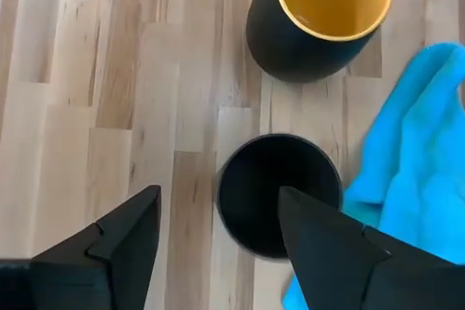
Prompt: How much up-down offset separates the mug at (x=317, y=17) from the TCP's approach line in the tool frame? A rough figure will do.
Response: up 8 cm

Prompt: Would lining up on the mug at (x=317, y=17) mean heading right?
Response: yes

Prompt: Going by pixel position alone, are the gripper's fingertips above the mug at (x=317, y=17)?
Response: no

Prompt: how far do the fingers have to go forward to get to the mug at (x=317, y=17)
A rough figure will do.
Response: 22 cm

